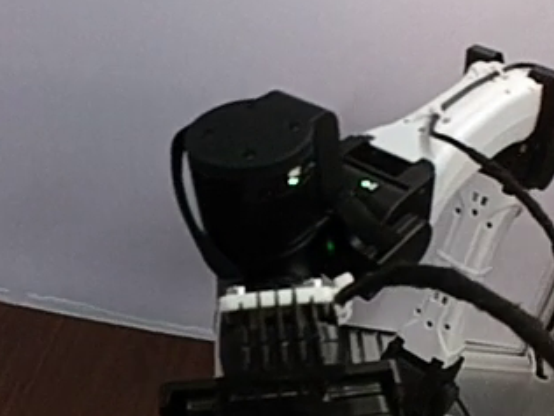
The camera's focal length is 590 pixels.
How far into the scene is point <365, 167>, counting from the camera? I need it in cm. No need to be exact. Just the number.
34
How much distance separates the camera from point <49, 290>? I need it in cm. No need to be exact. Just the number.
82
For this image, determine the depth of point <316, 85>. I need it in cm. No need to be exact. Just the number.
69
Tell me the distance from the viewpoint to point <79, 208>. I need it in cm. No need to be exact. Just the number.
77
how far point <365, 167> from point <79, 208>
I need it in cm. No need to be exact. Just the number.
53
